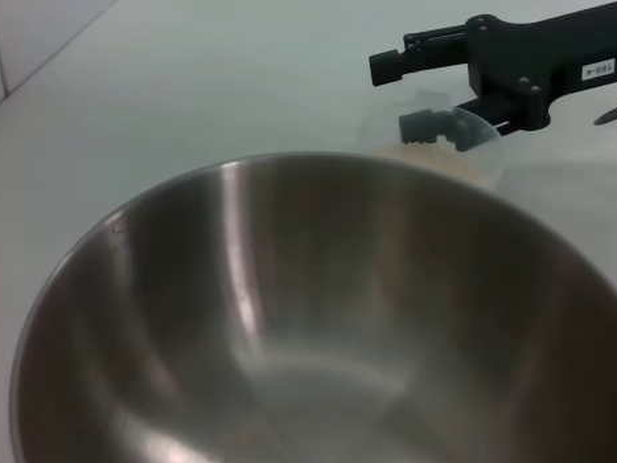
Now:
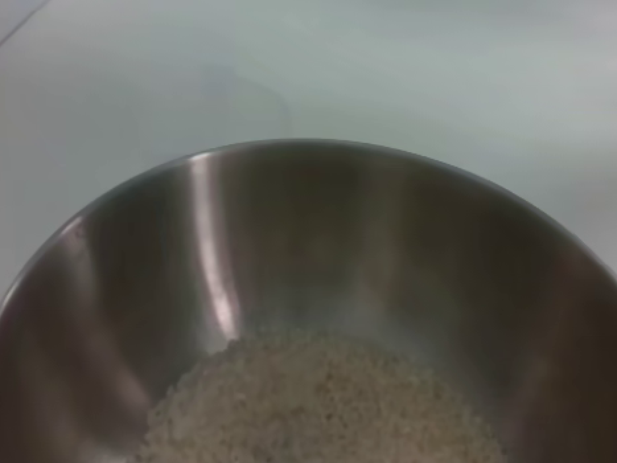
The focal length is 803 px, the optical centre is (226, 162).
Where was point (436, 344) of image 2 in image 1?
[444, 347]
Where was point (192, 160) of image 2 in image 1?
[222, 168]
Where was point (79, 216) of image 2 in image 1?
[119, 211]
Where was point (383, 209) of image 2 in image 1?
[397, 220]
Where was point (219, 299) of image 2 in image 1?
[243, 301]
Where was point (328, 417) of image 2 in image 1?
[340, 410]
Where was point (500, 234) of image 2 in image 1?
[504, 245]
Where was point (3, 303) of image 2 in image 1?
[49, 287]
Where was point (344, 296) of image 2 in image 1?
[359, 301]
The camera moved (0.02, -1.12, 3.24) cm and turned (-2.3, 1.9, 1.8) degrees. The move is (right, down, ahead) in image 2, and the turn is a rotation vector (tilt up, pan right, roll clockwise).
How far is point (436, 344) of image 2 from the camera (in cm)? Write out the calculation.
Same point in image 1: (444, 347)
Lens distortion: small
With the camera's turn undone = (444, 347) rotated by (2.3, -1.9, -1.8) degrees = (419, 306)
Shift in y = 306 − 344 = -38 px
Pixels from centre = 306 − 162 = 144 px
Depth = (focal length × move down − pixels from centre × move ahead) / shift = (803 × (-1.12) − 144 × 3.24) / (-38) = (-899.36 − 466.56) / (-38) = -1365.92 / (-38) = 35.9 cm
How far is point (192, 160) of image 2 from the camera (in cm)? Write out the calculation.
Same point in image 1: (222, 168)
Lens distortion: small
With the camera's turn undone = (222, 168) rotated by (2.3, -1.9, -1.8) degrees = (195, 136)
Shift in y = 136 − 160 = -24 px
Pixels from centre = 136 − 162 = -26 px
Depth = (focal length × move down − pixels from centre × move ahead) / shift = (803 × (-1.12) − (-26) × 3.24) / (-24) = (-899.36 − (-84.24)) / (-24) = -815.12 / (-24) = 34.0 cm
